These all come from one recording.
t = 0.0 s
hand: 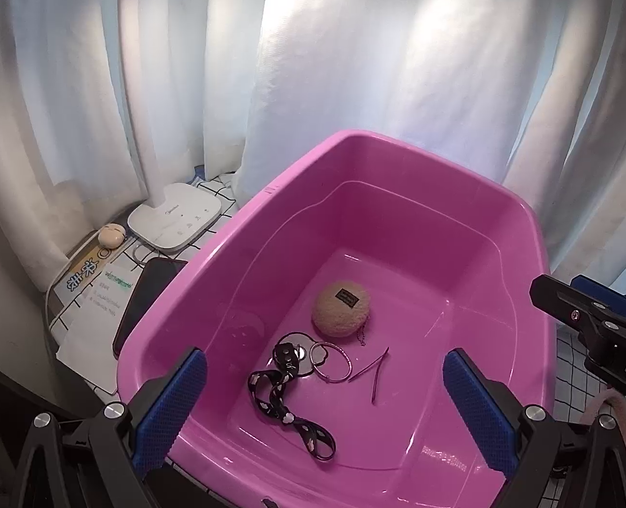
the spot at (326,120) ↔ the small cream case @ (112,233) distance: 0.381 metres.
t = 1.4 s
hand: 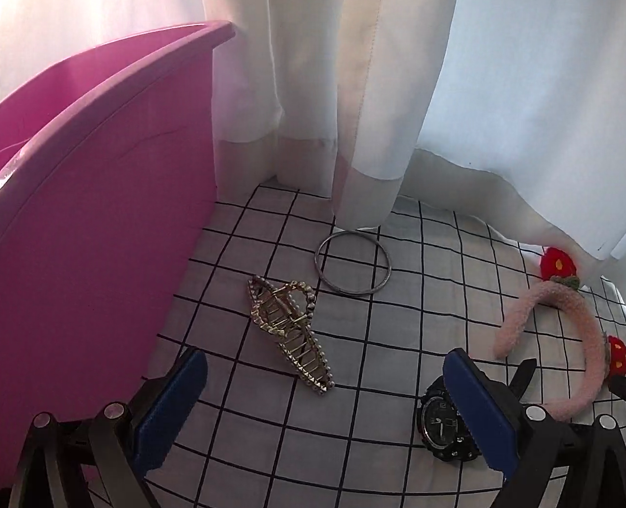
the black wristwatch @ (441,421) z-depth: 0.167 metres.
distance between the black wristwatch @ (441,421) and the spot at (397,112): 0.223 metres.
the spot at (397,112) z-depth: 0.194 metres.
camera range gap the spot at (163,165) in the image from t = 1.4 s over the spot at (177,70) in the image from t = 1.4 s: 0.030 metres.
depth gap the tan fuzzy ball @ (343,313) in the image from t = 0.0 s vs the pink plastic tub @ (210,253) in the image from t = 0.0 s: 0.144 metres.
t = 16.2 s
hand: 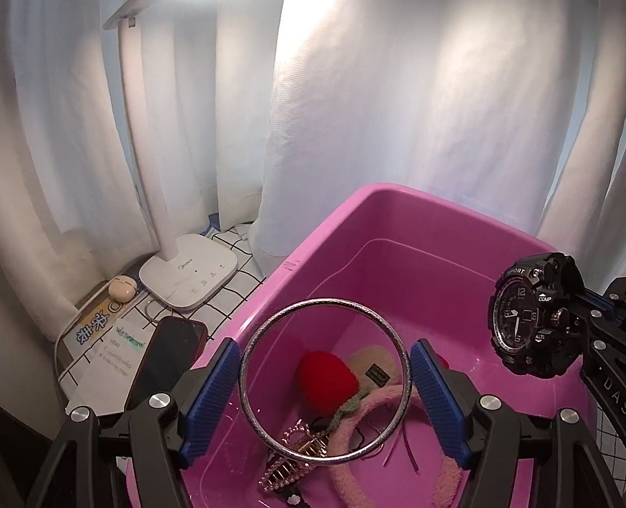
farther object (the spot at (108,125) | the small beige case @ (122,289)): The small beige case @ (122,289).
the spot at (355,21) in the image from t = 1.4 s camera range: 0.165 metres.
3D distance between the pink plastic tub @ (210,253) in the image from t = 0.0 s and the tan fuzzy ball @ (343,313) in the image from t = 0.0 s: 0.189 metres.
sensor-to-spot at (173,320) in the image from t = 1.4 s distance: 0.230 metres.
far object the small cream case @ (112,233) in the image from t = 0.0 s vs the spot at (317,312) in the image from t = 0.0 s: The small cream case @ (112,233) in the image from t = 0.0 s.
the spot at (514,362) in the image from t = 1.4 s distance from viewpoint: 0.222 metres.
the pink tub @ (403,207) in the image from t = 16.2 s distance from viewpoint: 0.310 metres.
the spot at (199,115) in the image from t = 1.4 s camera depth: 0.204 metres.
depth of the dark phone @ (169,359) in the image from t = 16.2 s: 0.337 metres.
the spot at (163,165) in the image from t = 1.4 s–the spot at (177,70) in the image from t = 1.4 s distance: 0.063 metres.
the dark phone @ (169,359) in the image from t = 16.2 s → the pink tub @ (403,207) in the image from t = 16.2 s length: 0.343 metres.
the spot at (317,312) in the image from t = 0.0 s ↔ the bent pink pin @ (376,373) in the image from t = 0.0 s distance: 0.102 metres.
